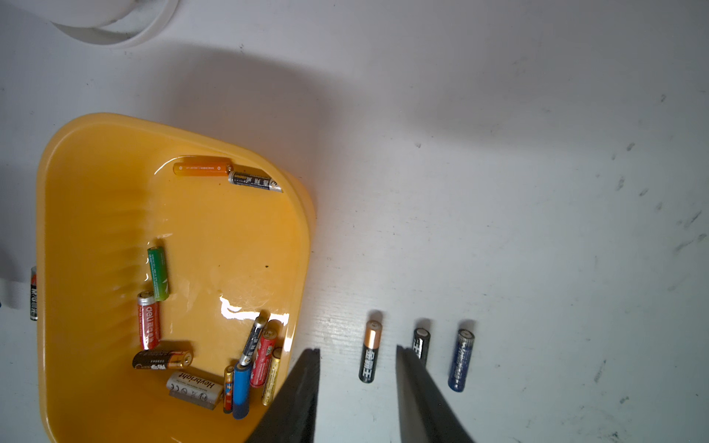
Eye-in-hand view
From the wrist cam's point of view, where is the orange battery located at (x=208, y=168) relative to the gripper's aim, horizontally and vertically in inches? No need to be exact. Tell me briefly.
=> Shift it 4 inches to the left and 1 inch up.
Is the gripper more to the left than the green battery located at (x=156, y=253) is? True or false?
=> false
Is the blue battery located at (x=466, y=339) at a distance of less than 2 inches from the tips of the gripper fingers? True or false?
=> false
How far past the fingertips, in the pointing direction, is the green battery located at (x=156, y=253) in inches? No need to be exact. Tell me briefly.
=> About 4 inches, forward only.
